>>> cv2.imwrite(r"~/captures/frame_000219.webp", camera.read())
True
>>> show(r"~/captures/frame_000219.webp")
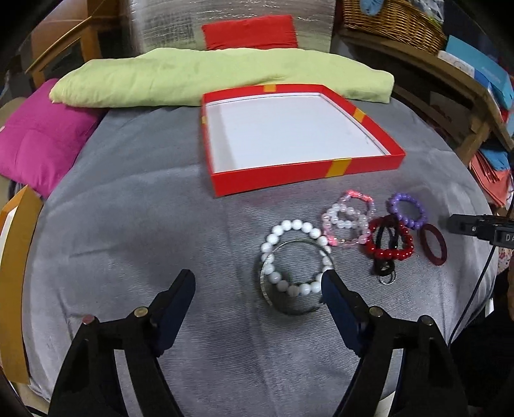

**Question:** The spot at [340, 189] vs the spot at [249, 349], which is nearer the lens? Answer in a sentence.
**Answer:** It looks like the spot at [249, 349] is nearer.

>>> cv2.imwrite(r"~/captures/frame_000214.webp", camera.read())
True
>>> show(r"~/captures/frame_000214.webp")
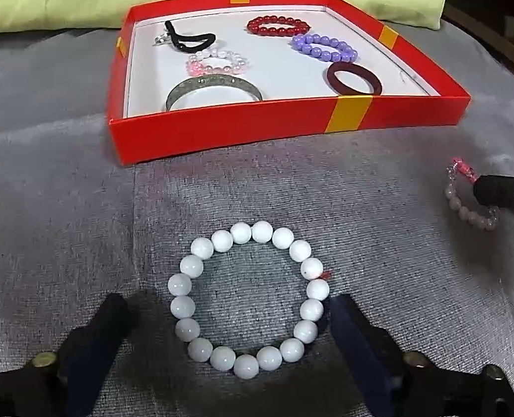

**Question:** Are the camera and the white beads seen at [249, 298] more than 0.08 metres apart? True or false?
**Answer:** True

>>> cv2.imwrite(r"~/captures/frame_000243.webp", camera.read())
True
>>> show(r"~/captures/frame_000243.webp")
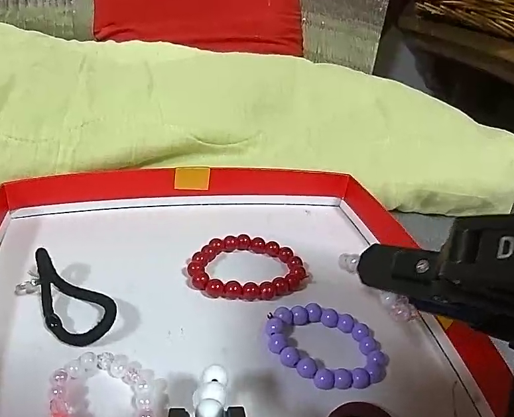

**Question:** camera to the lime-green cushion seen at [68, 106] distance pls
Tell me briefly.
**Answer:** 0.281 metres.

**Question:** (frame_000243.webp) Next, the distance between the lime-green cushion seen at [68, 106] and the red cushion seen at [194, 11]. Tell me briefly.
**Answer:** Roughly 0.536 metres in a straight line.

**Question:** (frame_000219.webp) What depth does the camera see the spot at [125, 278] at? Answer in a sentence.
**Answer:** That's 0.147 metres.

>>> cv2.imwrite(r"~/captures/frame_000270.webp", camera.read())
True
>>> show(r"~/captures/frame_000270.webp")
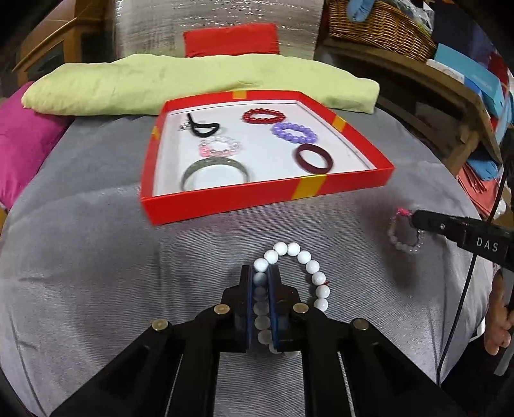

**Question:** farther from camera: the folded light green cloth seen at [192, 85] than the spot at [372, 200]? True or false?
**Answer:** True

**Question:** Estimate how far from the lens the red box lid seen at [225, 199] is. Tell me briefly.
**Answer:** Around 0.149 metres.

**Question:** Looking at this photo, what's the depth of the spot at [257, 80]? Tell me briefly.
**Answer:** About 0.327 metres from the camera.

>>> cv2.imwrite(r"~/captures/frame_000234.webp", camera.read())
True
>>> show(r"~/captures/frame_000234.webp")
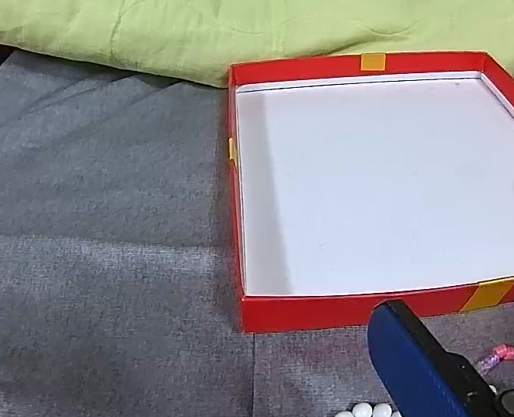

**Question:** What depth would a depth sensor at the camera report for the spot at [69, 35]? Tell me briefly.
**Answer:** Maybe 0.397 metres.

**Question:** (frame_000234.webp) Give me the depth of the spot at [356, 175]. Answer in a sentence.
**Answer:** It's 0.334 metres away.

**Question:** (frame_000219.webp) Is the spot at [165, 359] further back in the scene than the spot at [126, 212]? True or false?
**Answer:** False

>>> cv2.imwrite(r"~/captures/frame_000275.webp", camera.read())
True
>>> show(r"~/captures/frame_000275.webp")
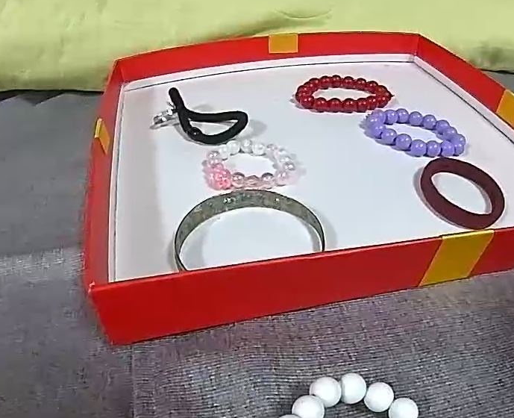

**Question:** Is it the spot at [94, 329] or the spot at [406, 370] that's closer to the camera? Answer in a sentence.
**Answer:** That's the spot at [406, 370].

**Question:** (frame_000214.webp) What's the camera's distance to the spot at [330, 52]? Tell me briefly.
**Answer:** Estimated at 0.237 metres.

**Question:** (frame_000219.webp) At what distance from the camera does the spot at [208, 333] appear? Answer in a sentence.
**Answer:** It's 0.128 metres away.

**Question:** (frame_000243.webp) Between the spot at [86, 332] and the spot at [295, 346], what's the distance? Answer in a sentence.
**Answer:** It's about 0.099 metres.

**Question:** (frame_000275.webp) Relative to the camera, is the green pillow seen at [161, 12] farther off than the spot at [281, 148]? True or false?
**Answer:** True

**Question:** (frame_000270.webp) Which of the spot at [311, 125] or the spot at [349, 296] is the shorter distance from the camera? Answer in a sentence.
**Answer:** That would be the spot at [349, 296].

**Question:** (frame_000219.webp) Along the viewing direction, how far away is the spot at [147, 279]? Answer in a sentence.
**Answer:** I'd say 0.148 metres.

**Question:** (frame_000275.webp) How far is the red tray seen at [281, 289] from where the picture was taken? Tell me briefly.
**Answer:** Estimated at 0.157 metres.

